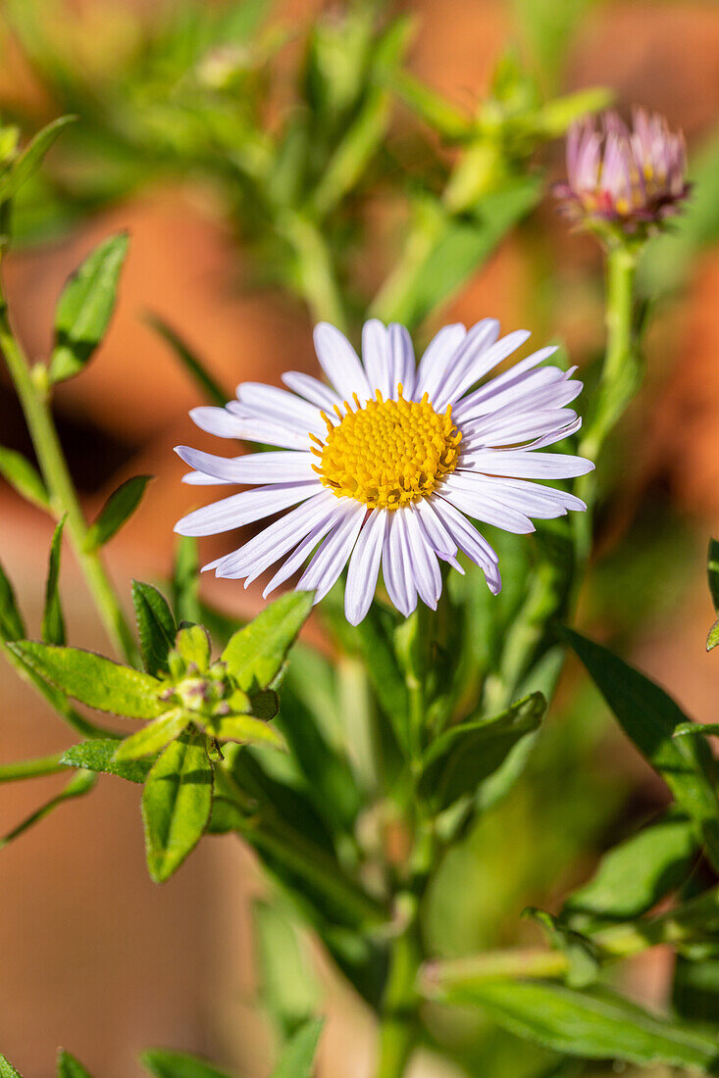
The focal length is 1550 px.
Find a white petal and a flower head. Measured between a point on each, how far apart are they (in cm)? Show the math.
White petal: pixel (245, 508), depth ~ 12.9 cm
Flower head: pixel (388, 464), depth ~ 13.0 cm
Offset across the image ~ 1.3 cm
Depth offset = 13.0 - 12.9 = 0.1 cm
Straight-line distance = sqrt(offset across the image**2 + depth offset**2) = sqrt(1.3**2 + 0.1**2) = 1.3 cm
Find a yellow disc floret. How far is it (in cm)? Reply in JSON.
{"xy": [386, 451], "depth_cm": 13.1}
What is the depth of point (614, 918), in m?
0.144
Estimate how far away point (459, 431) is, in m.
0.134
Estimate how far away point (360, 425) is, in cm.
13.6
